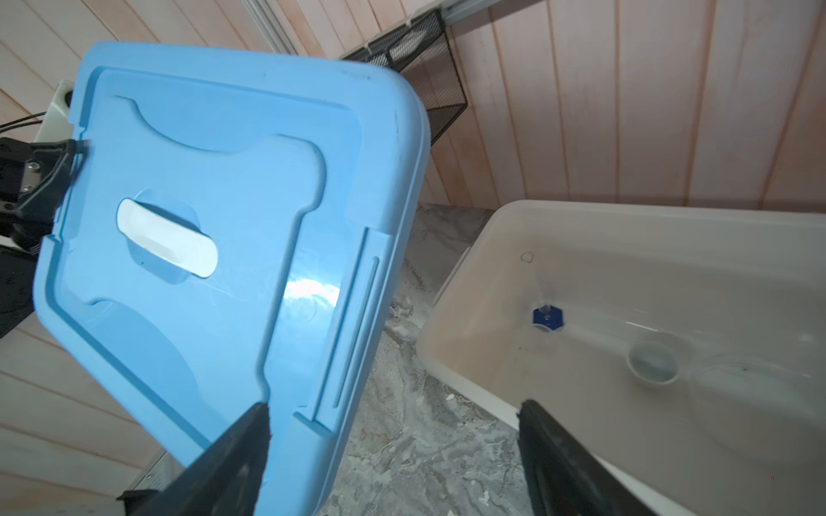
1. If this photo were mirrored side-to-side, on which side of centre would the open white bin seen at (626, 210) be: left or right?
Left
2. A card covers exactly one half of the image, left or right. Which half must it be if the part of the open white bin seen at (626, 210) is hidden?
Right
3. If the photo were rotated 180 degrees, which side would the small white bowl seen at (653, 361) end up on, right or left?
Left
